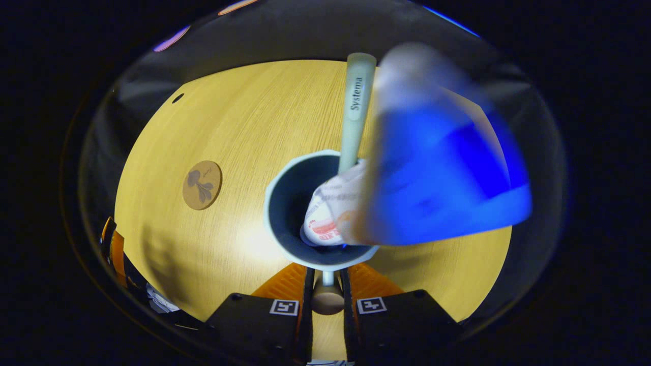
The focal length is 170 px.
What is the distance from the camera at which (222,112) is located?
0.824 feet

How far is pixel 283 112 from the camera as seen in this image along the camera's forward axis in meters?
0.243

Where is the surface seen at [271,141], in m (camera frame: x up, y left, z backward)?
(0.079, 0.082, -0.226)

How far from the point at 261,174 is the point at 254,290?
0.602 ft

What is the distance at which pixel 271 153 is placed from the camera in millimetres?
220

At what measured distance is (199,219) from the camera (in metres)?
0.189

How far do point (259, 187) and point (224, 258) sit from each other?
5.02 inches

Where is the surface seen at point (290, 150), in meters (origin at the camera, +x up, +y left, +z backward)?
(0.058, 0.050, -0.221)

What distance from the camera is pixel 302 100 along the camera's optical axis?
0.824 feet

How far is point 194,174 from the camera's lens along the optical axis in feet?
0.684

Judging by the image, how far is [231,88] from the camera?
275mm

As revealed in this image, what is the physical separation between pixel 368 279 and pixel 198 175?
0.284 meters

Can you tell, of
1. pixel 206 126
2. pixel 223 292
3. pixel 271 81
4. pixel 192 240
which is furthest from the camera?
pixel 271 81

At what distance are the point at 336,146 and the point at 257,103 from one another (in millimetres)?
190

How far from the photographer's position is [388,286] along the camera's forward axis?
81 millimetres

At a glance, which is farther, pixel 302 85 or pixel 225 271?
pixel 302 85

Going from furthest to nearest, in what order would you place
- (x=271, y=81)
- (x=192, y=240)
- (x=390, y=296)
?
(x=271, y=81) → (x=192, y=240) → (x=390, y=296)

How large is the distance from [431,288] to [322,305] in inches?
7.73

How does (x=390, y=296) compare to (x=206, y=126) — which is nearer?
(x=390, y=296)

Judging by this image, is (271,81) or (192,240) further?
(271,81)

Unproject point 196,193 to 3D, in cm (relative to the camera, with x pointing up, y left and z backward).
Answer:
(-1.1, 20.6, -19.8)

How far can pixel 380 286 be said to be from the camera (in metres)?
0.081
